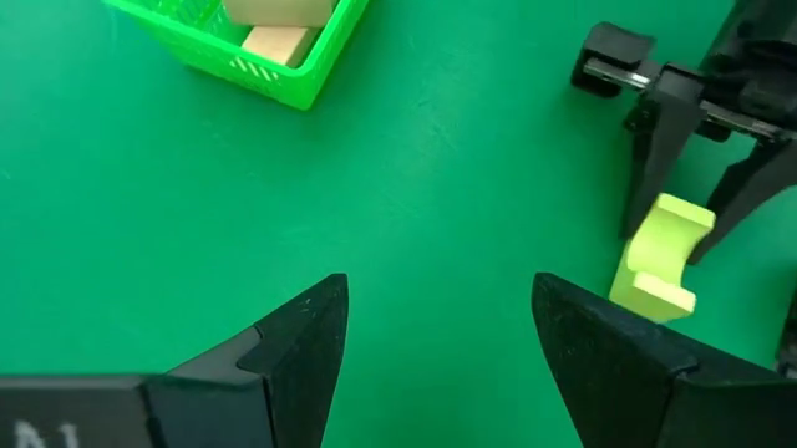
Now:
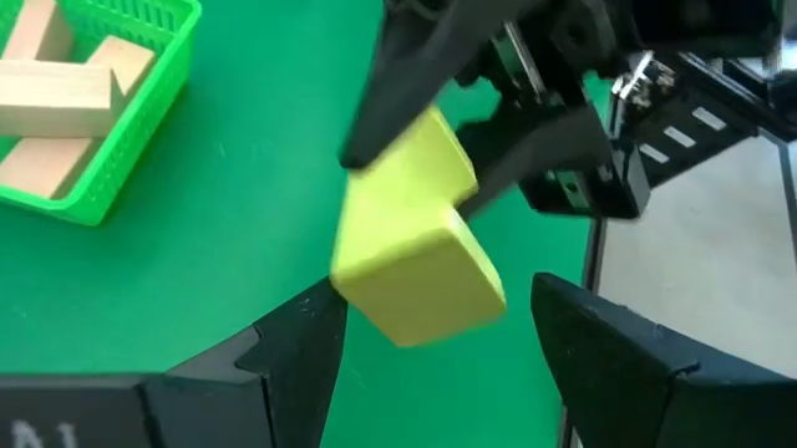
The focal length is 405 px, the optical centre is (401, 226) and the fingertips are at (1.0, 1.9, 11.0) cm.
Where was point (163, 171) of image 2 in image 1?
[361, 64]
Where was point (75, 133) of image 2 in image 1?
[296, 22]
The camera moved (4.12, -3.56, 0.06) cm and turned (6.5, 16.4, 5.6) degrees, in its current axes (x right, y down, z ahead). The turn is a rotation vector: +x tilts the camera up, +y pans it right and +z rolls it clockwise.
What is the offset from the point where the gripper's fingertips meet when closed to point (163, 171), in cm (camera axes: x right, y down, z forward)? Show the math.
Match in image 1: (361, 64)
Lens distortion: small
Corrected for the turn = (361, 64) rotated by (-6.5, -16.4, -5.6) degrees = (227, 116)
Shift in x = 227 - 163 = 64 px
Pixels from centre = 227 - 401 = -174 px
Depth = (focal length * move right - pixels from centre * move ahead) / shift = (405 * 4.12 - (-174) * 0.06) / 64 = (1668.6 - (-10.44)) / 64 = 1679.04 / 64 = 26.2 cm
Right of the camera: about -15.6 cm
Down from the camera: about -3.7 cm
Offset = (right, down, depth) - fingertips = (-15.6, -3.7, 26.2) - (1.0, 1.9, 11.0) = (-16.6, -5.6, 15.2) cm
Between the fingers? no
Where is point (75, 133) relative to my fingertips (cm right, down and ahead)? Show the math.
Match in image 1: (296, 22)
Lens distortion: small
Corrected for the turn = (296, 22) rotated by (-6.5, -16.4, -5.6) degrees = (148, 72)
Shift in x = 148 - 75 = 73 px
Pixels from centre = 148 - 401 = -253 px
Depth = (focal length * move right - pixels from centre * move ahead) / shift = (405 * 4.12 - (-253) * 0.06) / 73 = (1668.6 - (-15.18)) / 73 = 1683.78 / 73 = 23.1 cm
Right of the camera: about -18.9 cm
Down from the camera: about -5.4 cm
Offset = (right, down, depth) - fingertips = (-18.9, -5.4, 23.1) - (1.0, 1.9, 11.0) = (-19.9, -7.3, 12.1) cm
Between the fingers? no
